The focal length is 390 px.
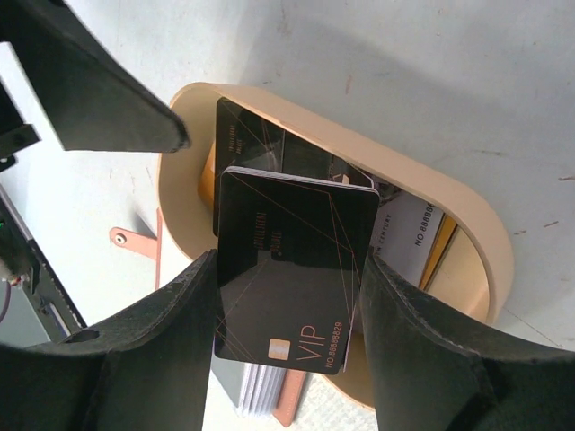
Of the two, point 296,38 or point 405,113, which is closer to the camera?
point 405,113

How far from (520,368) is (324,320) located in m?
0.112

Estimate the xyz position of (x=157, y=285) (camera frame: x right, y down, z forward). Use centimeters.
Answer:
(-11.4, 6.2, 34.2)

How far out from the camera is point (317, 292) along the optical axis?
148 millimetres

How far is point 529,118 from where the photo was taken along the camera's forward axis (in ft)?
0.467

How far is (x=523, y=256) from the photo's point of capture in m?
0.154

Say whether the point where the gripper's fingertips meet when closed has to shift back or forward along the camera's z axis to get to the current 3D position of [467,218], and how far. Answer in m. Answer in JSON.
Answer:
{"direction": "back", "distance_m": 0.018}

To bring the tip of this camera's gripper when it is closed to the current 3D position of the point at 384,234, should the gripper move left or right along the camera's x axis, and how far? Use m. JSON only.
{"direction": "right", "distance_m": 0.042}

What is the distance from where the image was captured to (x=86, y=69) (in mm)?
155

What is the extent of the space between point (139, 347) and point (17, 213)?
0.633 m

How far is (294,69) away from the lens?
0.205 metres

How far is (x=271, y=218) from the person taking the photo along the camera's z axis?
0.447 feet

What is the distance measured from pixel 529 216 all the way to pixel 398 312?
9.1cm

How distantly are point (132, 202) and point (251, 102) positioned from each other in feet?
0.701

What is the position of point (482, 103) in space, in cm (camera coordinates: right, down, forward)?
(7.8, -4.4, 15.2)

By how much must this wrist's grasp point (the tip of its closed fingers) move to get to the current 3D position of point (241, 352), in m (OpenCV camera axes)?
(-0.021, 0.041, 0.014)

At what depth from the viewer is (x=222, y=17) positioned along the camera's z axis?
23.0cm

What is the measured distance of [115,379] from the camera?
2.28 inches

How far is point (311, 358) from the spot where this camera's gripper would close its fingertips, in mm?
45

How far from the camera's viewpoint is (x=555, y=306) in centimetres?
15.0

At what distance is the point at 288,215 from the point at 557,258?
106 millimetres

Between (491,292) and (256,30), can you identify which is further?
(256,30)

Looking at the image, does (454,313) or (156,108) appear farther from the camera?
(156,108)

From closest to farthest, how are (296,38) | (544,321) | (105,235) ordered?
(544,321)
(296,38)
(105,235)

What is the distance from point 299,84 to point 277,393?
196mm

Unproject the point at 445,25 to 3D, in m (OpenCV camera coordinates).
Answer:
(0.064, -0.077, 0.154)

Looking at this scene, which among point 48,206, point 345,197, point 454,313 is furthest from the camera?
point 48,206
